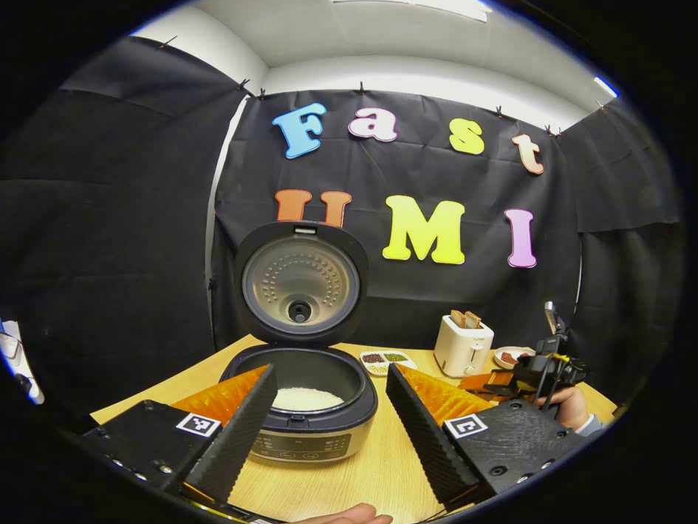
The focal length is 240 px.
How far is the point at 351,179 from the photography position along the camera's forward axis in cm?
89.6

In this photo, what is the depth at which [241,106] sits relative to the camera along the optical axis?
88.2cm

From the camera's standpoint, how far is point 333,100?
89.3 cm

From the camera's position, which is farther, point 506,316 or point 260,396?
point 506,316

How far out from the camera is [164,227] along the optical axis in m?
0.651

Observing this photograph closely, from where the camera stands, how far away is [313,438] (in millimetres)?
183

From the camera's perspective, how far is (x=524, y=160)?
0.812 metres

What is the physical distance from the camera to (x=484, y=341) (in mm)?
500

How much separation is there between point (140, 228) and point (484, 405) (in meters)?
0.927

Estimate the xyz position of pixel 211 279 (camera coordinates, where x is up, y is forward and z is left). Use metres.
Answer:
(-0.084, 0.891, 0.590)

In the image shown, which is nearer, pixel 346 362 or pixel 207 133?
pixel 346 362

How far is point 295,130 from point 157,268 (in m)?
0.875

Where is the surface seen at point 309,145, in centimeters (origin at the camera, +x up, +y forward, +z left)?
(57.3, 90.3, 16.5)

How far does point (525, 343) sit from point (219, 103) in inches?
71.61

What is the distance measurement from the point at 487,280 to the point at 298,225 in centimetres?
81.0

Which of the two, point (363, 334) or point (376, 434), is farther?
point (363, 334)

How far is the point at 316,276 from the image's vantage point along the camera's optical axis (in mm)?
383
